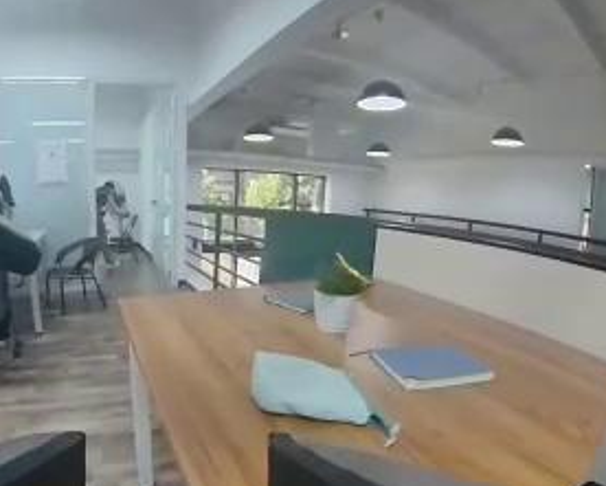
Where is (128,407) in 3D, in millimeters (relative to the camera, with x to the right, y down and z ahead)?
(-833, 846, 1383)

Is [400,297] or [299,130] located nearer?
[400,297]

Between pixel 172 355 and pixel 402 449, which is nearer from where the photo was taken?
pixel 402 449

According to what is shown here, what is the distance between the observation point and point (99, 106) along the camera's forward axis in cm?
328.9

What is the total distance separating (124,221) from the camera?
12.497 ft

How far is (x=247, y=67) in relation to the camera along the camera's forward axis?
2.576 meters

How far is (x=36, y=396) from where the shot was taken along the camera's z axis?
1.231m

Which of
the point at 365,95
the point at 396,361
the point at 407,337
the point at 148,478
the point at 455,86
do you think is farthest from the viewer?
the point at 455,86

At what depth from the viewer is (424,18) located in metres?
3.724

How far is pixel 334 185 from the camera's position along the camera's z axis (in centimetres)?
643.6

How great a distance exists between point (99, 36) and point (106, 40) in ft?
0.281

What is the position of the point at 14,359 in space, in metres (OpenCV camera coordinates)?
(-1.797, 0.755, 1.489)

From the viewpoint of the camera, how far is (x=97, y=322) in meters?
2.320

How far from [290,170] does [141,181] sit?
278.9cm

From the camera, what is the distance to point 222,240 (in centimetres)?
336.0

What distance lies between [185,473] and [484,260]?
104.8cm

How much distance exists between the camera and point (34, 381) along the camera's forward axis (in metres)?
1.352

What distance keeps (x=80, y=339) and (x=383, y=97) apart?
140.81 inches

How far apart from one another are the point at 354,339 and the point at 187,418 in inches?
18.03

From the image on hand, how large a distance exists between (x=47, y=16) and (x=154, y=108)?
1.622m

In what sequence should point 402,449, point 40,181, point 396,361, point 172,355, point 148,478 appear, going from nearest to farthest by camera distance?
point 402,449 < point 172,355 < point 396,361 < point 148,478 < point 40,181

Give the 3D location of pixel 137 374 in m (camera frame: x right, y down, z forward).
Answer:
(-0.509, 0.429, 0.914)

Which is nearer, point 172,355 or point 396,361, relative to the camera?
point 172,355
